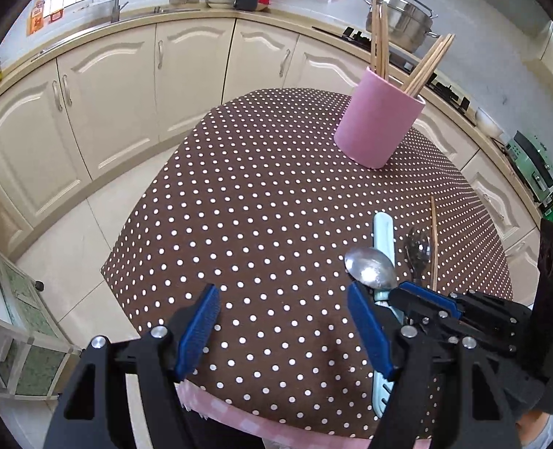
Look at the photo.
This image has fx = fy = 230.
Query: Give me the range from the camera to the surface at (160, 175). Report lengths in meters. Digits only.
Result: 0.183
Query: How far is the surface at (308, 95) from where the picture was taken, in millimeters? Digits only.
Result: 350
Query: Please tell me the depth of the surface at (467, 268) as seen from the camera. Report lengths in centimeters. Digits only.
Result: 21.6
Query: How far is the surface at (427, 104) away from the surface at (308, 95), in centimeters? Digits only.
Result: 53.0
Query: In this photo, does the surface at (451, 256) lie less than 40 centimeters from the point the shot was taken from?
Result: Yes.
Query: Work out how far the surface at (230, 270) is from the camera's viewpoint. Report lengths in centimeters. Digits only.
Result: 15.1
